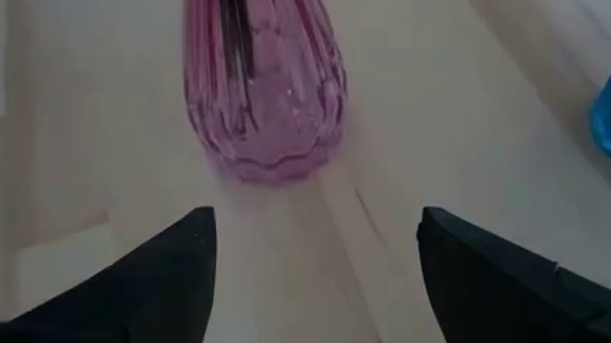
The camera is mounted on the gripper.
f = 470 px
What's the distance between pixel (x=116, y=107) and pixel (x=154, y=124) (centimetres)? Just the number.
2.4
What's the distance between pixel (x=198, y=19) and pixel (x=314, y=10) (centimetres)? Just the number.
3.9
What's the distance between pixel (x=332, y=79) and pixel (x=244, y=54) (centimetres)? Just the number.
3.7
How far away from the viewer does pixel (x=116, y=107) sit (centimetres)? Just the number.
22.4
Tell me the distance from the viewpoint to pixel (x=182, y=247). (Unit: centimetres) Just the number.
8.1
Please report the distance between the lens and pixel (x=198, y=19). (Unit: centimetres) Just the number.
14.4
